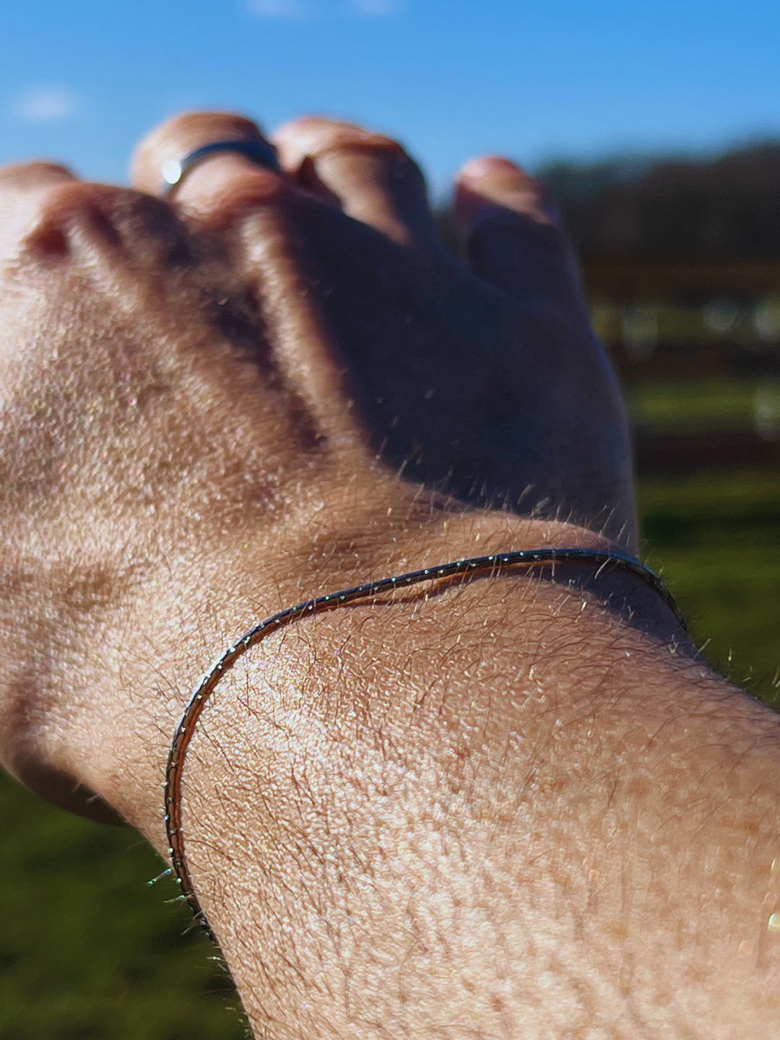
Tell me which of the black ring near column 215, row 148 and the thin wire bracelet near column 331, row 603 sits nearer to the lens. The thin wire bracelet.
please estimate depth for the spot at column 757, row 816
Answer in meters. 0.151 m.
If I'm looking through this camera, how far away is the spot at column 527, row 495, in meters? 0.208 m.
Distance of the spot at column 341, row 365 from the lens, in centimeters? 21.9 cm.
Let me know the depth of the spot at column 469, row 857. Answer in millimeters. 159 mm.
